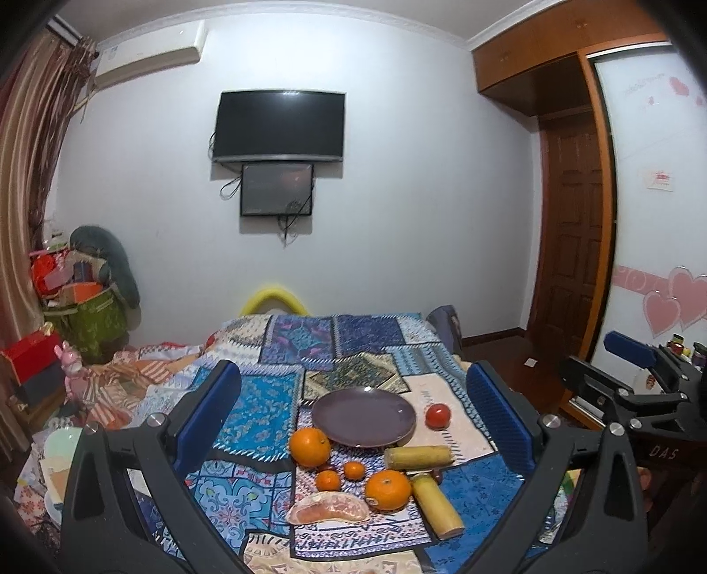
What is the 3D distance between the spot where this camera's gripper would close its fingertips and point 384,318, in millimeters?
762

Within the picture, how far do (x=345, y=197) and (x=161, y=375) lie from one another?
1285 mm

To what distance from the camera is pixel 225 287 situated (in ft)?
4.720

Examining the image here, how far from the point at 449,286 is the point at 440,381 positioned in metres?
1.355

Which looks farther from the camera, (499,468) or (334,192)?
(334,192)

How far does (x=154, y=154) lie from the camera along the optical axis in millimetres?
1136

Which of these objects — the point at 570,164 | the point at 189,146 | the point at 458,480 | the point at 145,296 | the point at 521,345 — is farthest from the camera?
the point at 521,345

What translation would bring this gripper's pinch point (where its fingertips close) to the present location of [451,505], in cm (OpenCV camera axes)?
(12.5, 25.1, 11.8)

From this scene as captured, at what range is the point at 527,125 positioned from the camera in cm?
175.1

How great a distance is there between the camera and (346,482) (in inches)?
12.68

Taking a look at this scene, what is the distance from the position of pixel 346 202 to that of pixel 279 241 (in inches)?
17.50

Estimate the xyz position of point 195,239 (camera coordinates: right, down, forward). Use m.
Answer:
(-0.895, -0.251, 1.330)

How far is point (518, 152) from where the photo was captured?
1.782m

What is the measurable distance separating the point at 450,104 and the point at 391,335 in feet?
5.610

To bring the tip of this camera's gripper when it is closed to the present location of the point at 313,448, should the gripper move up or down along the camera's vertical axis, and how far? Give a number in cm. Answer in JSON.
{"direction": "down", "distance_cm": 20.6}

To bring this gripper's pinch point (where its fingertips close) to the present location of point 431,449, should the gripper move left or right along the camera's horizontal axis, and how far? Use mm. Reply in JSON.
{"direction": "right", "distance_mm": 121}

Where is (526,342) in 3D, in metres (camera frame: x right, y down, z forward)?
(1.526, 0.520, 2.043)

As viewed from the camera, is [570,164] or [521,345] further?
[521,345]

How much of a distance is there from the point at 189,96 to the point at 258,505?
186.0 cm

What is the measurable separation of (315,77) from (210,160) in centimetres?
79.4

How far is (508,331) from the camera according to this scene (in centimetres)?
214.3

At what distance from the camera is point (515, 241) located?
194.1 cm

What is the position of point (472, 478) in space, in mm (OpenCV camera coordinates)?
(183, 302, 315)

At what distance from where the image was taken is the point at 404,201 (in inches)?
63.55

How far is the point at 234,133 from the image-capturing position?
1.198m

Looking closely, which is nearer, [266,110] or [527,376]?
[266,110]

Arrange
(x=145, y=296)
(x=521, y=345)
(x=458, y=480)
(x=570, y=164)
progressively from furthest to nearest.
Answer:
(x=521, y=345) → (x=570, y=164) → (x=145, y=296) → (x=458, y=480)
